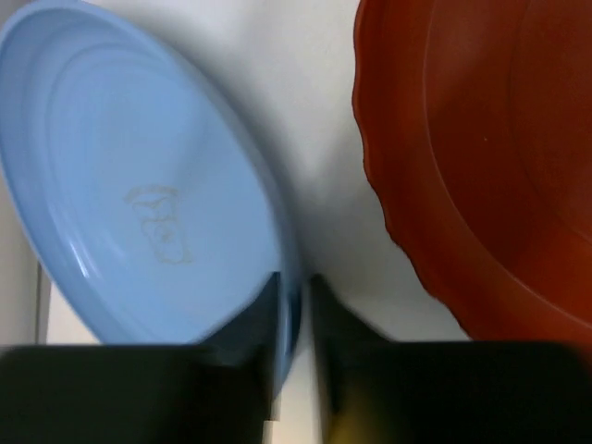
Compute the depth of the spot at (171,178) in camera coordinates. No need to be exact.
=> 16 cm
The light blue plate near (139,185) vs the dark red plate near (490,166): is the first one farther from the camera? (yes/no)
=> Yes
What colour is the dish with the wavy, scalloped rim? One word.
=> Red
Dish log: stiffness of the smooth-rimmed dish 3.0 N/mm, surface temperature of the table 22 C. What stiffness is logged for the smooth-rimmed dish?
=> The smooth-rimmed dish's stiffness is logged as 3.0 N/mm.
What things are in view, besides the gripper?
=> two plates on a pale surface
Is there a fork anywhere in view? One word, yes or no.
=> No
